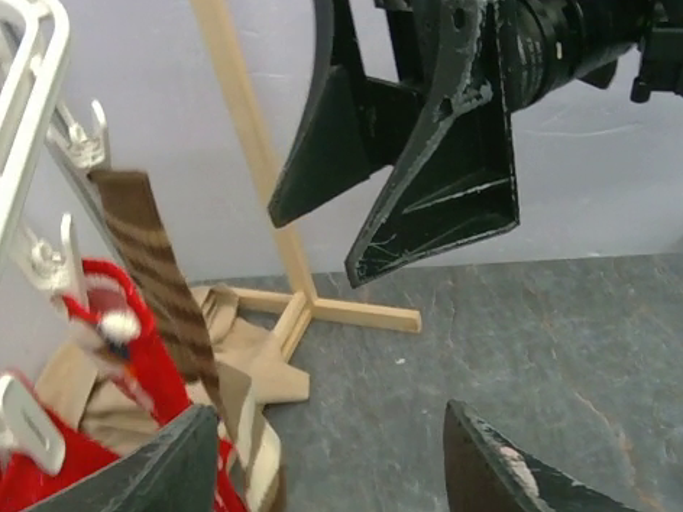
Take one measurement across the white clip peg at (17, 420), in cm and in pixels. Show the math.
True size ≈ 2.3 cm
Edge pixels: (5, 452), (30, 390)
Size in the image = √((30 − 5)² + (452 − 390)²) = 67 px
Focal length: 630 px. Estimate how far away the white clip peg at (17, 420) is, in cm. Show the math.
Distance from the camera = focal length × true size / size in the image = 630 × 2.3 / 67 = 21.6 cm
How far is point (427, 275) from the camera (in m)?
0.752
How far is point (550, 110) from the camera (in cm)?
64.1
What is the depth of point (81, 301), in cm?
26.6
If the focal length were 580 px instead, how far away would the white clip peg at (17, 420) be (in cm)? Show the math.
Distance from the camera = focal length × true size / size in the image = 580 × 2.3 / 67 = 19.9 cm
